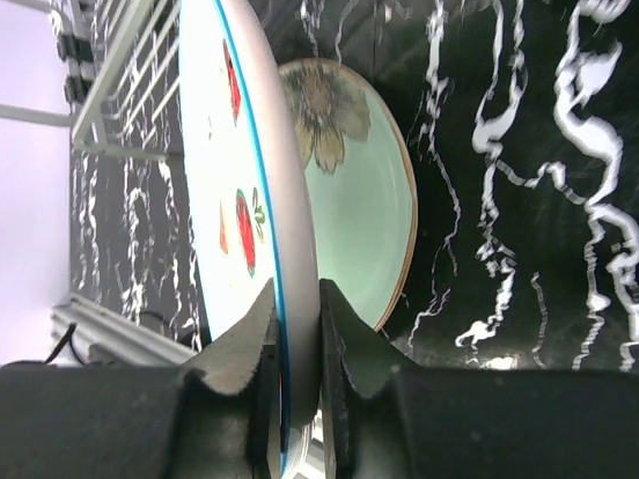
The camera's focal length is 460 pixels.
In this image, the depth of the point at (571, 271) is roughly 204 mm.
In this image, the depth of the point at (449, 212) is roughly 244 mm.
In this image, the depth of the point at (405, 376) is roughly 35 mm.
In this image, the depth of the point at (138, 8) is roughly 295 mm.
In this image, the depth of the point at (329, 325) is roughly 101 mm.
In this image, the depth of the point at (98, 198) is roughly 604 mm.
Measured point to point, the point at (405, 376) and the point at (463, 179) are 218 mm apart.
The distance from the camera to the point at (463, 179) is 238 mm.
